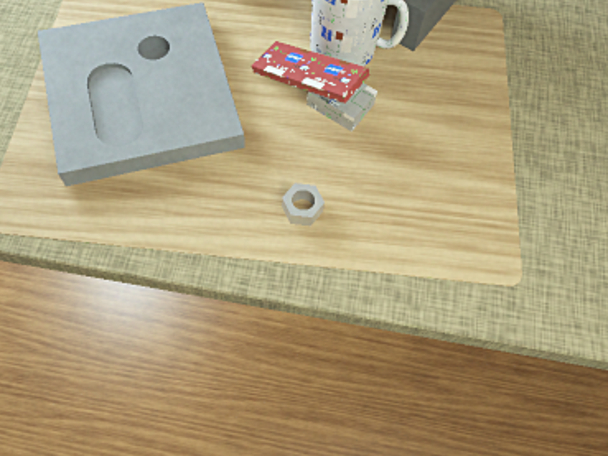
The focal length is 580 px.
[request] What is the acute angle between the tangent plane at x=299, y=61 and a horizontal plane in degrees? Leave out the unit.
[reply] 17
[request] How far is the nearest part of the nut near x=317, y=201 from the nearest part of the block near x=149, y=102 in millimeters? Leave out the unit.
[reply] 80
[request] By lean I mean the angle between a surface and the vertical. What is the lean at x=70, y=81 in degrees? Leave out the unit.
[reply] 90
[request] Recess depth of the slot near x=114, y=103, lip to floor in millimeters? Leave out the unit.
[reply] 7
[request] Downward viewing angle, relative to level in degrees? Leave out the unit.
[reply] 63
